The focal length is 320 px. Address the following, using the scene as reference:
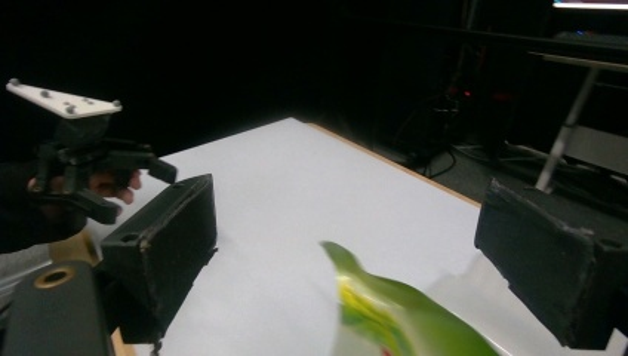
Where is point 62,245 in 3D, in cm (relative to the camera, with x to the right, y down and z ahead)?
(-37.2, 10.1, 47.4)

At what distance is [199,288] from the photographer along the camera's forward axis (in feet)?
1.29

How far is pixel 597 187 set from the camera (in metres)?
1.70

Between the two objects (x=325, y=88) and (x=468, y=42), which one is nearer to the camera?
(x=468, y=42)

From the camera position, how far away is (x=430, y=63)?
1.48 metres

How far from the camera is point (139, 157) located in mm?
387

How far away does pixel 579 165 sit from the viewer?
1.88 m

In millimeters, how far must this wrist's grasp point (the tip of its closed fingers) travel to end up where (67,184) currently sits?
315

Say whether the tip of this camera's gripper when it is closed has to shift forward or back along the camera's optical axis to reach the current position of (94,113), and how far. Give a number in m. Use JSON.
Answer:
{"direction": "forward", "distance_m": 0.208}

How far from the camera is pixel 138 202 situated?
53.6cm

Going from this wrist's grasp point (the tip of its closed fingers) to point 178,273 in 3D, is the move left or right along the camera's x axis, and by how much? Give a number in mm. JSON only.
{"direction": "left", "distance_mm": 39}

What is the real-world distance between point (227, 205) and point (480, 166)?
5.821ft

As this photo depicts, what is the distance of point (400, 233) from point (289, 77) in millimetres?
987

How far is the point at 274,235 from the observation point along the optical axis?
474mm

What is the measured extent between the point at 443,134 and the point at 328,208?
161.1 cm

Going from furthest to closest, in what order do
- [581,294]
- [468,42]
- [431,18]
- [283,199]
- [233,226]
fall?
1. [431,18]
2. [468,42]
3. [283,199]
4. [233,226]
5. [581,294]

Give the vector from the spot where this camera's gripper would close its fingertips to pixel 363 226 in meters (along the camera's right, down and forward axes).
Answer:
(0.067, 0.067, 0.379)

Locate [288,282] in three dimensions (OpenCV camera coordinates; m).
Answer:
(-0.031, 0.130, 0.399)

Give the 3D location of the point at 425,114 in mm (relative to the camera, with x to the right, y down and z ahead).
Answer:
(561, -313, 1606)

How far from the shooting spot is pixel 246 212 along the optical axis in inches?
20.34

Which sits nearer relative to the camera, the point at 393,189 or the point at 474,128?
the point at 393,189

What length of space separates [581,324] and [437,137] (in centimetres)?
198.0

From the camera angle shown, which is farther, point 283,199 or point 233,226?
point 283,199

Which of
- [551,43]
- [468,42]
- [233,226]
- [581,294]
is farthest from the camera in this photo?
[468,42]

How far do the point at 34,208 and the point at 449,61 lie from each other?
191.4 cm

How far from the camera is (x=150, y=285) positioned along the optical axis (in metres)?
0.06

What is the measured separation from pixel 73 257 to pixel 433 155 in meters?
1.84
